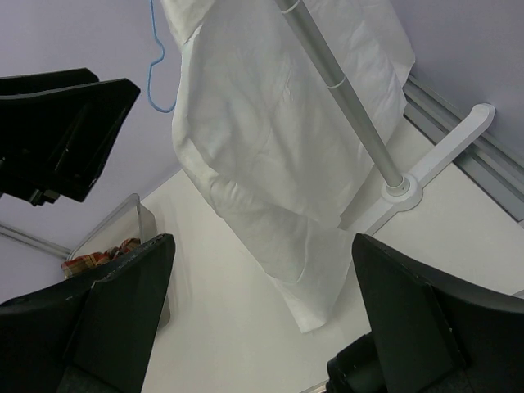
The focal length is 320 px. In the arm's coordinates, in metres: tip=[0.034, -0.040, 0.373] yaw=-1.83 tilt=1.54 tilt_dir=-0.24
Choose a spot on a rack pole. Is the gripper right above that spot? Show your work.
Rack pole: pixel (295, 11)
Spot straight below the gripper: (432, 366)
Offset right in the image ~ 0.029 m (as if seen from straight overhead; perspective puts the point's pixel left of the landing spot)
Offset up in the image ~ 0.241 m
Image right, in the arm's axes = (cos(yaw), sin(yaw)) = (cos(-1.83), sin(-1.83)) = (-0.256, -0.967)
Image up, in the arm's axes = (-sin(yaw), cos(yaw)) = (0.967, -0.256)
Move = offset right * image right + offset up * image up = 0.029 * (-0.256, -0.967) + 0.241 * (0.967, -0.256) = (0.226, -0.090) m
New position = tip + move = (0.034, -0.040) + (0.226, -0.090) = (0.260, -0.130) m
Length of the move = sqrt(0.226**2 + (-0.090)**2) = 0.243 m
Lined up (within 0.02 m)? 0.243 >= 0.02, so no
